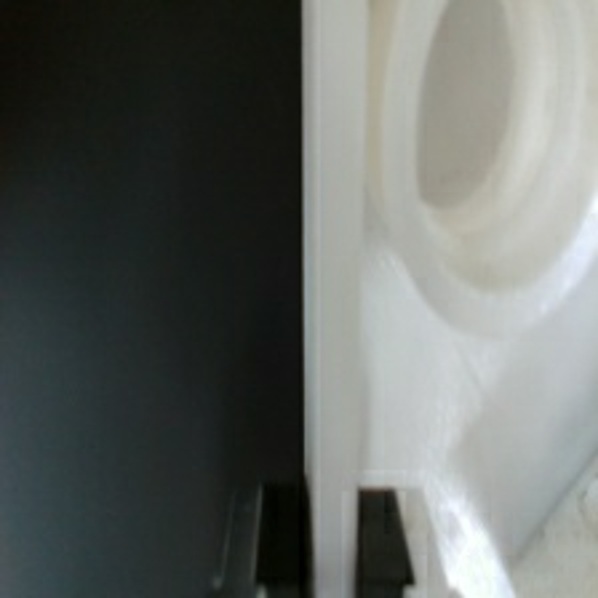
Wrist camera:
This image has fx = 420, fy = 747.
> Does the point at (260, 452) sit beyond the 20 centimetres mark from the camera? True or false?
false
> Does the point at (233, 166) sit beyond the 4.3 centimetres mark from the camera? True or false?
true
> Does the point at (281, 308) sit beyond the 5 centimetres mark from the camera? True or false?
true
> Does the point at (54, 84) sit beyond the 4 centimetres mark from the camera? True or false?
true
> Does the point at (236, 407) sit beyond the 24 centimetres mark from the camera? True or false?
false
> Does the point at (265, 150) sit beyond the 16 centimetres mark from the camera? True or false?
false
